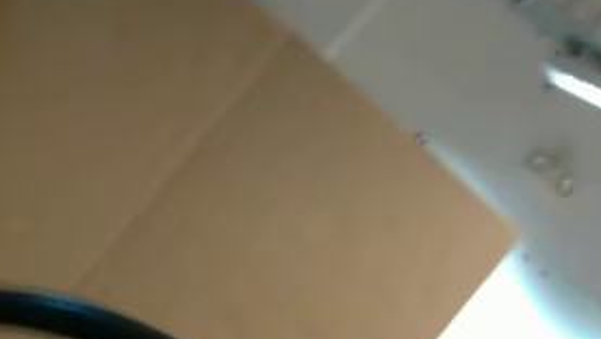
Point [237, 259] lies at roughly 91.7 centimetres from the camera.
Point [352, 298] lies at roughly 93.6 centimetres from the camera.
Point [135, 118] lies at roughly 89.9 centimetres from the camera.
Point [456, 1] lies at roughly 373.0 centimetres from the camera.
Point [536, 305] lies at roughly 387.3 centimetres from the camera.
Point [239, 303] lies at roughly 91.9 centimetres from the camera.
